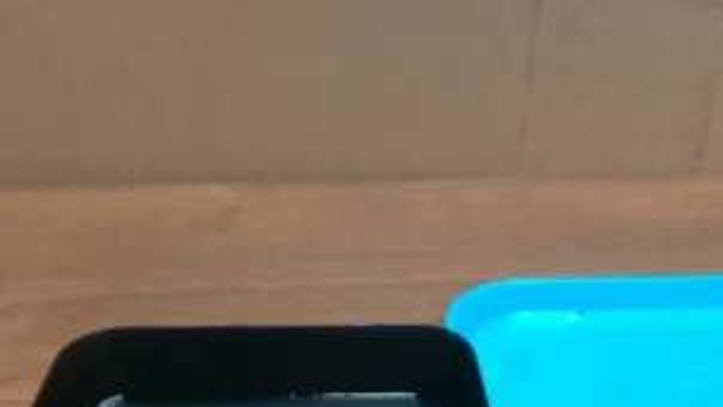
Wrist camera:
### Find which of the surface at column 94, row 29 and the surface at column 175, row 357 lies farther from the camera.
The surface at column 94, row 29

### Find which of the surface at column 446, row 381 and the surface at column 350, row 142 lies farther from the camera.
The surface at column 350, row 142

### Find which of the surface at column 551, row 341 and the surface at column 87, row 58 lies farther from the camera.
The surface at column 87, row 58

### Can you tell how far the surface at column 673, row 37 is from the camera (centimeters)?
59.2 centimeters

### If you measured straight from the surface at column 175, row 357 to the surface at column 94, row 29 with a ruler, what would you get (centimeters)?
29.7 centimeters

